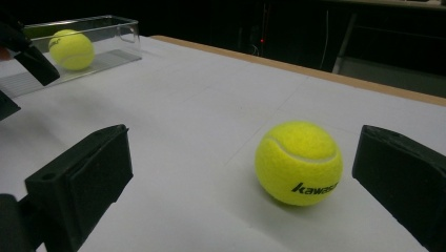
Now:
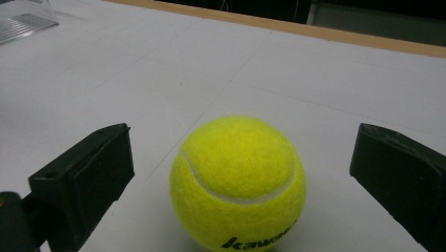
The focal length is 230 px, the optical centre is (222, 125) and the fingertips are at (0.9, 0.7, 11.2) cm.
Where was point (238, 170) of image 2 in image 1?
[306, 144]
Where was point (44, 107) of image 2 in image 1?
[144, 114]
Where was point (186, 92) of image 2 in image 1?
[245, 114]
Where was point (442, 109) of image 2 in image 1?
out of view
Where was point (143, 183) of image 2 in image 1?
[223, 167]
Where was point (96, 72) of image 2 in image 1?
[176, 95]
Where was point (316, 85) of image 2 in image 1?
[345, 118]
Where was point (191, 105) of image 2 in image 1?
[251, 122]
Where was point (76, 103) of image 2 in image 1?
[166, 113]
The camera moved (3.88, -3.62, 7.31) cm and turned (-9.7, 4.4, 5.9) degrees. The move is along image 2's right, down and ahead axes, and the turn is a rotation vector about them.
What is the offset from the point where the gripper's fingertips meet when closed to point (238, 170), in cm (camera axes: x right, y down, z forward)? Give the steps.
In image 1: (306, 144)
Lens distortion: small
Corrected for the turn = (306, 144) rotated by (9.7, -4.4, -5.9) degrees = (286, 97)
Disparity in y = 97 - 170 = -73 px
Pixels from centre = 97 - 125 = -28 px
Depth = (focal length * move down - pixels from centre * move ahead) / disparity = (230 * (-3.62) - (-28) * 7.31) / (-73) = (-832.6 - (-204.68)) / (-73) = -627.92 / (-73) = 8.6 cm
Right of the camera = (x - centre x) * depth / focal length = (238 - 222) * 8.6 / 230 = 0.6 cm
Down from the camera = (y - centre y) * depth / focal length = (170 - 125) * 8.6 / 230 = 1.7 cm
Offset = (right, down, depth) - fingertips = (0.6, 1.7, 8.6) - (0.9, 0.7, 11.2) = (-0.3, 1.0, -2.6) cm
Would closing now pinch that exact spot? maybe
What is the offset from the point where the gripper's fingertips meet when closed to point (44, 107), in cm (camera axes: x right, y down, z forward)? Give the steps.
In image 1: (144, 114)
Lens distortion: small
Corrected for the turn = (144, 114) rotated by (9.7, -4.4, -5.9) degrees = (119, 83)
Disparity in x = 119 - 44 = 75 px
Pixels from centre = 119 - 222 = -103 px
Depth = (focal length * move right - pixels from centre * move ahead) / disparity = (230 * 3.88 - (-103) * 7.31) / 75 = (892.4 - (-752.93)) / 75 = 1645.33 / 75 = 21.9 cm
Right of the camera ≈ -17.2 cm
Down from the camera ≈ -1.8 cm
Offset = (right, down, depth) - fingertips = (-17.2, -1.8, 21.9) - (0.9, 0.7, 11.2) = (-18.1, -2.5, 10.7) cm
Would closing now pinch that exact spot? no
